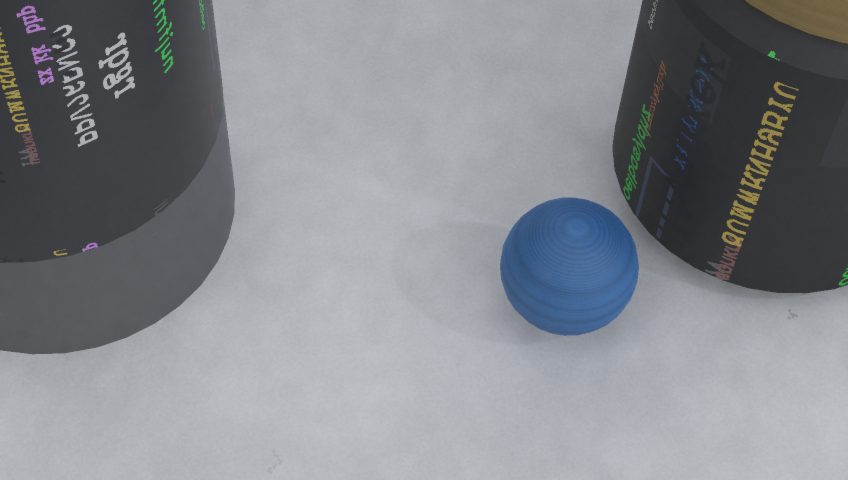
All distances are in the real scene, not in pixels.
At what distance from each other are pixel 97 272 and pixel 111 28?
74 mm

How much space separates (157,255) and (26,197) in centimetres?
4.5

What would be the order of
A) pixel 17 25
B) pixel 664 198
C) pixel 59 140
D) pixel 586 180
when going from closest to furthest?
pixel 17 25
pixel 59 140
pixel 664 198
pixel 586 180

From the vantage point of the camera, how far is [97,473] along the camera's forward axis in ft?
1.126

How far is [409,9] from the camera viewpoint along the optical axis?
1.403 feet

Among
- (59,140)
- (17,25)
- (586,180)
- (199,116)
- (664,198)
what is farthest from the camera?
(586,180)

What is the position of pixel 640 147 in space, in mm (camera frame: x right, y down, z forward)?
(53, -23, 365)

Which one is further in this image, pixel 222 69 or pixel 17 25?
pixel 222 69

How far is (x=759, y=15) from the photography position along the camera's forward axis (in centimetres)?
30.8

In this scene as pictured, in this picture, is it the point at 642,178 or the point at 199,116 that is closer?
the point at 199,116

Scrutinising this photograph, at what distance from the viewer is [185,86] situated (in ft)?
1.042

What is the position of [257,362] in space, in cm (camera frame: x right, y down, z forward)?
(-4.0, 3.0, 36.1)

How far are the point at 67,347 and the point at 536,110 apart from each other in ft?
0.460

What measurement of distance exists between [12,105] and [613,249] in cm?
13.9

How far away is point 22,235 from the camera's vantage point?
1.047 feet

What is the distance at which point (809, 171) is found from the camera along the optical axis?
33.0 centimetres

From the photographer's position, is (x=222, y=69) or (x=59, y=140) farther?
(x=222, y=69)

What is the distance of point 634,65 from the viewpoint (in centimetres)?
36.1

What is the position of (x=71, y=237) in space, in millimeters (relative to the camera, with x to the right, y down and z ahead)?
(-76, -1, 324)

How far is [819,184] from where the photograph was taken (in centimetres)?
33.3

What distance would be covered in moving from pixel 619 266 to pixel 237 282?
9.6cm

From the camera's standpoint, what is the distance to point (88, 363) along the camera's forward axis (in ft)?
1.179

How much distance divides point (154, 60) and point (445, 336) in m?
0.107
